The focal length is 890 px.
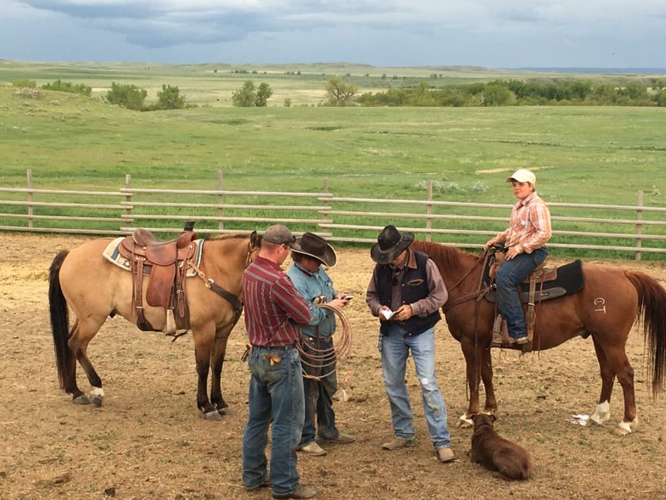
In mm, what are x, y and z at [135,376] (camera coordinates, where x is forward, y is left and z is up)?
(9693, 2160, -1382)

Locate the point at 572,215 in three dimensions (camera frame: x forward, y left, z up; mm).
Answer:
(23877, -6451, 937)

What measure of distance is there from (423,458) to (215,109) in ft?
211

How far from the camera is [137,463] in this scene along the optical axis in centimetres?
716

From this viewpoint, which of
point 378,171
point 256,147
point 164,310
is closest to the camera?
point 164,310

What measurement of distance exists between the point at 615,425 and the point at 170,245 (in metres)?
4.51

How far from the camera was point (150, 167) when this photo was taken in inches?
1296

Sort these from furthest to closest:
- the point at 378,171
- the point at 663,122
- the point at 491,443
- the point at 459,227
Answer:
1. the point at 663,122
2. the point at 378,171
3. the point at 459,227
4. the point at 491,443

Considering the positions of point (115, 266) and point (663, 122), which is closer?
point (115, 266)

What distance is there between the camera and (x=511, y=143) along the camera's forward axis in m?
48.0

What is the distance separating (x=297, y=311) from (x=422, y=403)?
231cm

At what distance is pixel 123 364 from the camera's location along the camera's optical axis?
33.2 ft

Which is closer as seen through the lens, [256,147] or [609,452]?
[609,452]

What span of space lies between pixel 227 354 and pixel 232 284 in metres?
2.63

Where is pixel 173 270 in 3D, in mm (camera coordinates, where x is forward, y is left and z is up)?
(8398, 1507, -193)

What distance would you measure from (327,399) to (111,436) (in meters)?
1.93

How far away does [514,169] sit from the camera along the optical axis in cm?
3590

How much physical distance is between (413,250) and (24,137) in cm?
3658

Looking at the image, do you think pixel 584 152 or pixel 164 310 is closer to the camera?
pixel 164 310

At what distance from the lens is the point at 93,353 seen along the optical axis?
1057 centimetres

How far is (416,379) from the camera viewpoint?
988 cm

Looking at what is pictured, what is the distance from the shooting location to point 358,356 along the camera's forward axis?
34.8ft

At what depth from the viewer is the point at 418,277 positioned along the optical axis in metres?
7.24
